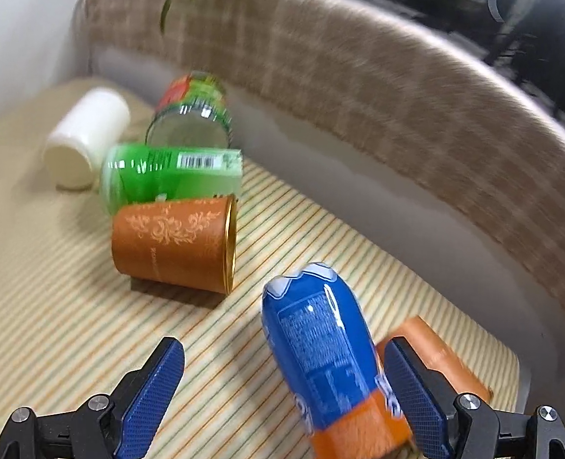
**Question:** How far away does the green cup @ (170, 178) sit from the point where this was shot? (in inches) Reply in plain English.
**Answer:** The depth at the green cup @ (170, 178) is 8.7 inches.

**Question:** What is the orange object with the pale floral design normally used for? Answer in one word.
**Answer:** Drinking

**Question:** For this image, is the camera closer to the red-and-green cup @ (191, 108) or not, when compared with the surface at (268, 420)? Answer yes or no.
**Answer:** No.

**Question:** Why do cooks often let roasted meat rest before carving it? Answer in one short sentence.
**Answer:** Resting helps the meat keep its juices when it is cut.

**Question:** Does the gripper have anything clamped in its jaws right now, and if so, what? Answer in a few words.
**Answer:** No, its jaws are open.

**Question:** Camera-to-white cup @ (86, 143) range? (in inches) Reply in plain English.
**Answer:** The estimated depth of the white cup @ (86, 143) from the camera is 8.9 inches.

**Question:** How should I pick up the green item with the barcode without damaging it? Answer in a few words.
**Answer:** Hold its sides gently, without squeezing.

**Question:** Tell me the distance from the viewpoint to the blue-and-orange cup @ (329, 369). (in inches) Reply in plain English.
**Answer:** The range from the camera to the blue-and-orange cup @ (329, 369) is 5.8 inches.

